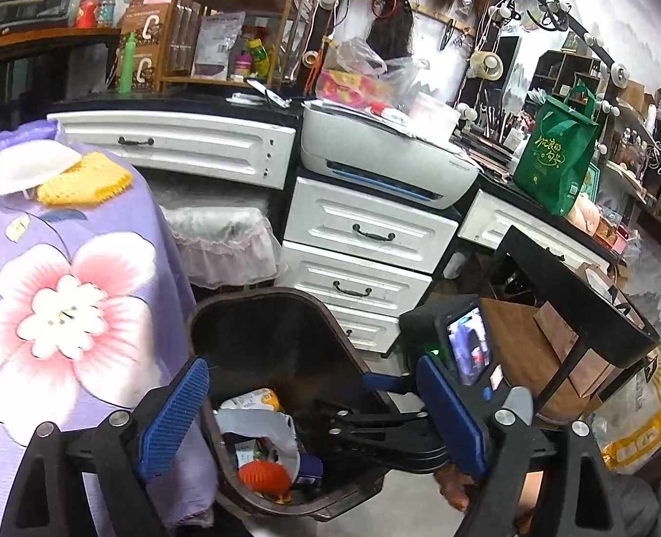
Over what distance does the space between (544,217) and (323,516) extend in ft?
2.93

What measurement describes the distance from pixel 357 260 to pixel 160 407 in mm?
729

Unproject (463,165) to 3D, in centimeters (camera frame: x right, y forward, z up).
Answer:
(30.0, 59.0, 23.1)

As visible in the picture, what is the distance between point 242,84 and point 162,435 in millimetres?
832

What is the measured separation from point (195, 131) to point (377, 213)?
18.87 inches

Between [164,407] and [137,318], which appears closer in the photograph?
[164,407]

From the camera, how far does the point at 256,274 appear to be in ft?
2.52

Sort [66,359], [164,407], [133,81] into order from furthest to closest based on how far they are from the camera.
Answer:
[133,81]
[66,359]
[164,407]

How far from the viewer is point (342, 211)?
2.338 feet

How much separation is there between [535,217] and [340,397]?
0.74 meters

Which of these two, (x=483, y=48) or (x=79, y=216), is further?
(x=483, y=48)

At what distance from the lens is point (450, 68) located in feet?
2.68

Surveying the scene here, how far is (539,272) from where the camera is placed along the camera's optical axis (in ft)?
1.73

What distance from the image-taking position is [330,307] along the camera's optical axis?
886mm

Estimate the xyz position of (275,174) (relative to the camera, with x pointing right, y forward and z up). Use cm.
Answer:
(-12.4, 65.2, 21.7)

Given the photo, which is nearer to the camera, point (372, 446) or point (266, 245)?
point (372, 446)

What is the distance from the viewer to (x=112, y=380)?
107 millimetres

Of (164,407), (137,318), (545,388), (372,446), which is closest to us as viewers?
(164,407)

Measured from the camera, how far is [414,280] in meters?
0.83

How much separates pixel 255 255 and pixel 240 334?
326 mm

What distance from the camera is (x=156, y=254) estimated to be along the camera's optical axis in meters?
0.19

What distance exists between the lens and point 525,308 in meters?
0.80

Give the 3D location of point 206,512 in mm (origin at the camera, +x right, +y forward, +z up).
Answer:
(-106, 180, -217)
